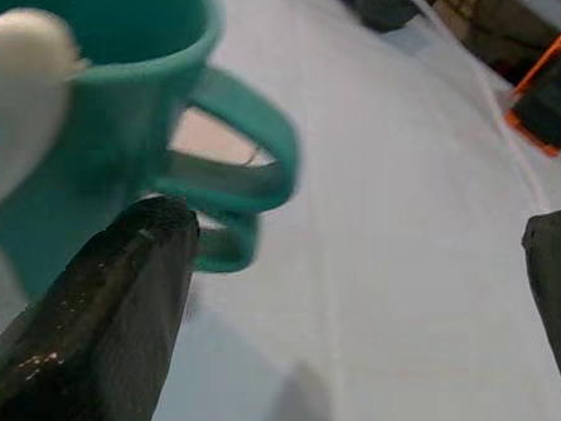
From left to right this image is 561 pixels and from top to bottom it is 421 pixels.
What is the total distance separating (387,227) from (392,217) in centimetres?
1.0

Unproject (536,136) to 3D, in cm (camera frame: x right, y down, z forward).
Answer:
(20.9, -6.0, 40.2)

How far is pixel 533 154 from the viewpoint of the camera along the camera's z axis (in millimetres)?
393

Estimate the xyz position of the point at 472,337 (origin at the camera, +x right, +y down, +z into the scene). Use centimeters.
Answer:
(8.5, 5.6, 22.1)

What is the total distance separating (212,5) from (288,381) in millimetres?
119

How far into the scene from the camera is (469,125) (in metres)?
0.376

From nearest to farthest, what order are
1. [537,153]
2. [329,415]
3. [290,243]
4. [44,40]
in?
1. [44,40]
2. [329,415]
3. [290,243]
4. [537,153]

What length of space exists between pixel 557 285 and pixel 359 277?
0.129 metres

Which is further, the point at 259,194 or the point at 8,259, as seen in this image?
the point at 259,194

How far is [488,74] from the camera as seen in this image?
47.2 cm

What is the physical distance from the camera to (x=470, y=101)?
40.9 centimetres

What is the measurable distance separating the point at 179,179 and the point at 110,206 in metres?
0.017

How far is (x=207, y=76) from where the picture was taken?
0.099 metres

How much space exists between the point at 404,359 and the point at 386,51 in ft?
0.916

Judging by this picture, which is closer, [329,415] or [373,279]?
[329,415]

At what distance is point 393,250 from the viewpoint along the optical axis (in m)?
0.236

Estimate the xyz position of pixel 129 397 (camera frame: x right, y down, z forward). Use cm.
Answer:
(-2.1, 2.6, 7.1)

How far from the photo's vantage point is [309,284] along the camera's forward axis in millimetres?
199

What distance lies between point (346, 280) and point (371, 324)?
2.1cm

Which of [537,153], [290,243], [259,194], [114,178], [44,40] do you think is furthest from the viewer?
[537,153]

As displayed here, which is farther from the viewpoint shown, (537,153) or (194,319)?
(537,153)

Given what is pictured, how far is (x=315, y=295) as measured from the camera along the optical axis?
19.6 cm

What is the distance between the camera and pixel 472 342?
0.718 feet
